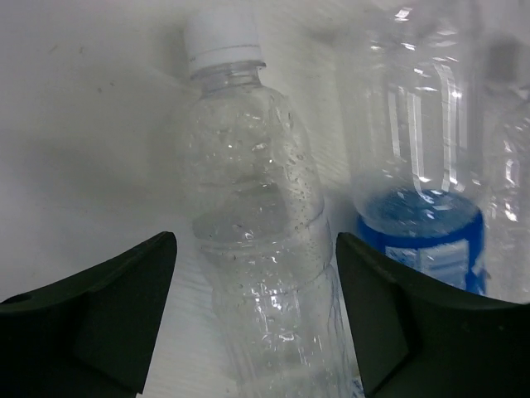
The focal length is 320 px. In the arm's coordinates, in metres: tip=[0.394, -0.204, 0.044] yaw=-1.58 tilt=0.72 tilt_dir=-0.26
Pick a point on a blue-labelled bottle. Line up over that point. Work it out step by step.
Blue-labelled bottle: at (409, 70)
Spot straight below the gripper: (248, 227)
Offset right in the image ≈ 0.097 m
Offset up in the image ≈ 0.084 m
Image right, in the arm's axes = (cos(yaw), sin(yaw)) = (cos(-1.58), sin(-1.58)) = (-0.009, -1.000)
Image up, in the arm's axes = (-sin(yaw), cos(yaw)) = (1.000, -0.009)
Move = offset right × image right + offset up × image up = 0.097 × (-0.009, -1.000) + 0.084 × (1.000, -0.009) = (0.083, -0.098) m
Goal = tip + move = (0.394, -0.204) + (0.083, -0.098) = (0.477, -0.302) m
Distance to move = √(0.083² + (-0.098)²) = 0.128 m
Lined up to begin with (within 0.02 m)? 0.128 ≥ 0.02, so no
